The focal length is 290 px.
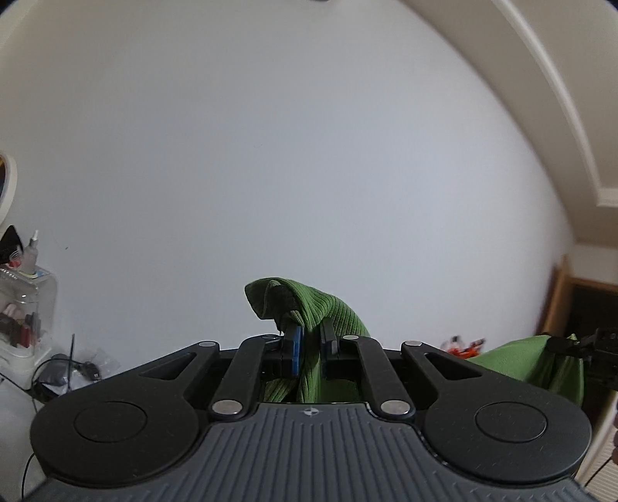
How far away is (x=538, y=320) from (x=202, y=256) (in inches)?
78.60

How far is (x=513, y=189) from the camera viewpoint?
3.804 ft

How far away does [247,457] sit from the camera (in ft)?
0.151

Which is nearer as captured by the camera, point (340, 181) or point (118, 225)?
point (118, 225)

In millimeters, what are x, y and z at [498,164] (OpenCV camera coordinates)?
(871, -432, 1089)

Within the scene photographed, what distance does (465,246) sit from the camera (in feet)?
3.461

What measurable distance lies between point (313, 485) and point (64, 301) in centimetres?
77.4

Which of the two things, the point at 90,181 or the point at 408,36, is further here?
the point at 408,36

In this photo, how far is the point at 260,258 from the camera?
0.743 m

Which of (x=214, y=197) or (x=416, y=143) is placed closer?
(x=214, y=197)

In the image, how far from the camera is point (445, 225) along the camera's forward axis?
0.997 metres

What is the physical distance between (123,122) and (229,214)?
377 mm

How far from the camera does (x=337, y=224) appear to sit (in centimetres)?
82.4

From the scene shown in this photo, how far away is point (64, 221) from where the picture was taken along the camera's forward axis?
51.3 cm

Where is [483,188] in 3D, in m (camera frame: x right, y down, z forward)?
(0.737, -0.297, 1.060)

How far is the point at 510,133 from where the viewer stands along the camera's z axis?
1103 millimetres

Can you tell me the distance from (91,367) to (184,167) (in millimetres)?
564
